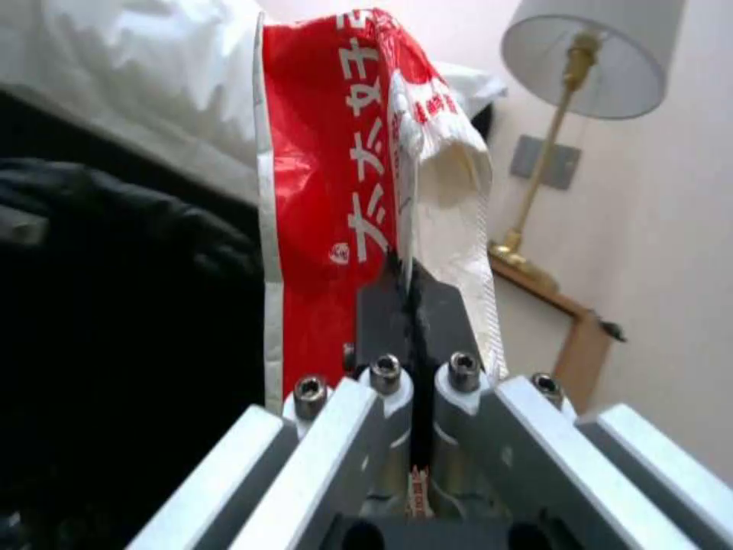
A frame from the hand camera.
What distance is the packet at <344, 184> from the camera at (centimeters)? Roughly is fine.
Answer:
Roughly 17 centimeters
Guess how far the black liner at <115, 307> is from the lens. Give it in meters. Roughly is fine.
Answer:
Roughly 0.20 meters
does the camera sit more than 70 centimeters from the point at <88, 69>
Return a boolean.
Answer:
False
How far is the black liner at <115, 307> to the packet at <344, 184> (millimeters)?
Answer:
Roughly 140 millimeters
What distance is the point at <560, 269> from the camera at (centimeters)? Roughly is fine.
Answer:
Roughly 101 centimeters
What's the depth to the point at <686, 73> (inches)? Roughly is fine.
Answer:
Roughly 36 inches
